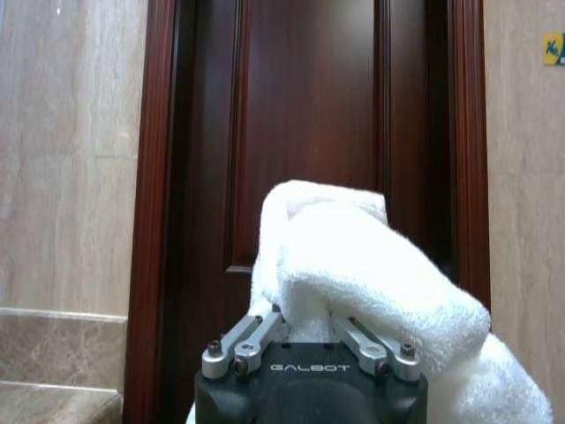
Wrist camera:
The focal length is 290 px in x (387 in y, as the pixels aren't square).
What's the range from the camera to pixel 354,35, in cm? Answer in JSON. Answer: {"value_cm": 83}
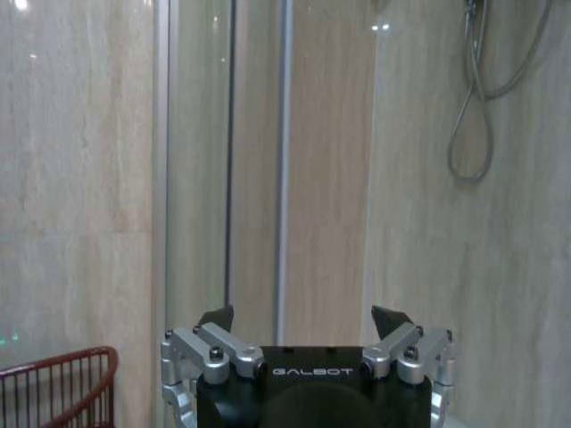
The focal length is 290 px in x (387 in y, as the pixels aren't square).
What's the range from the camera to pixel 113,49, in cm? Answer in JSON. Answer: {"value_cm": 69}
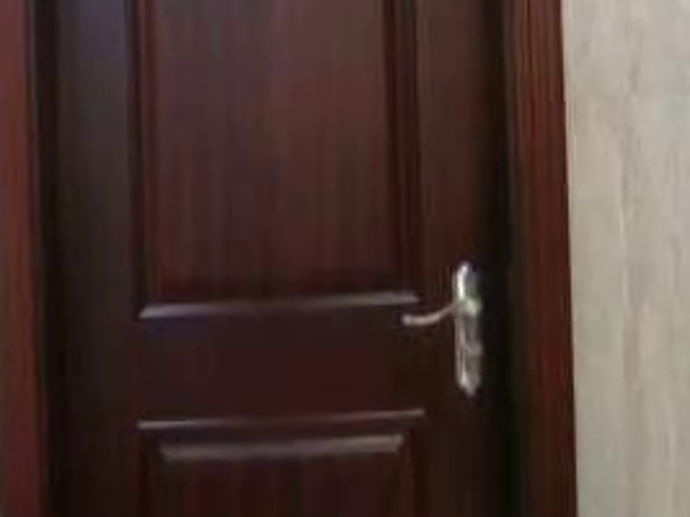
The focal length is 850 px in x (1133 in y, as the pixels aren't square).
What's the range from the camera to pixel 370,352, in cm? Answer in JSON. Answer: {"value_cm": 132}
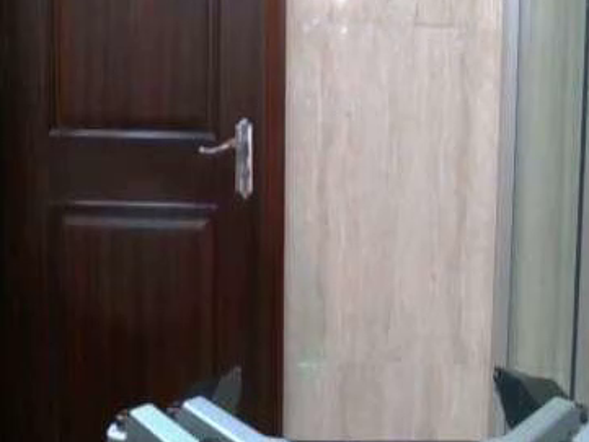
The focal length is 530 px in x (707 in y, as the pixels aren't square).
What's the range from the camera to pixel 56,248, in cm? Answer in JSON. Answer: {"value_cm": 144}
